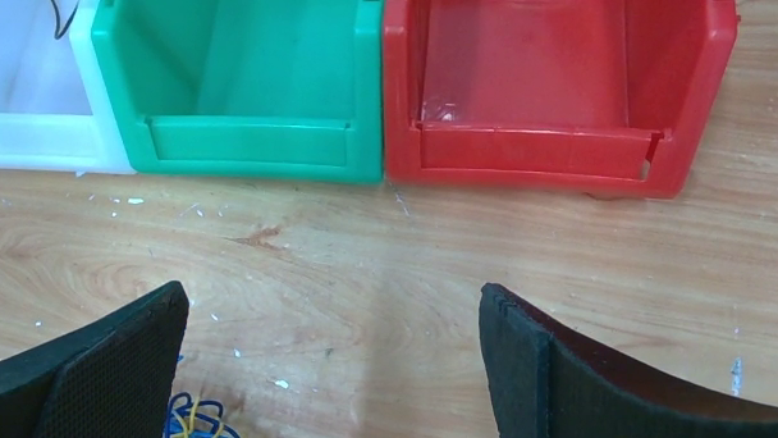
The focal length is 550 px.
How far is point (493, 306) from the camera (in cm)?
13.4
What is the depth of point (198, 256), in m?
0.276
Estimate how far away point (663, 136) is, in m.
0.209
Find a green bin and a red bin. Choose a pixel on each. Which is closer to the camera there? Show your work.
Green bin: at (238, 26), depth ≈ 30.9 cm
Red bin: at (562, 22), depth ≈ 27.9 cm
Depths: 27.9 < 30.9
Closer to the camera: red bin
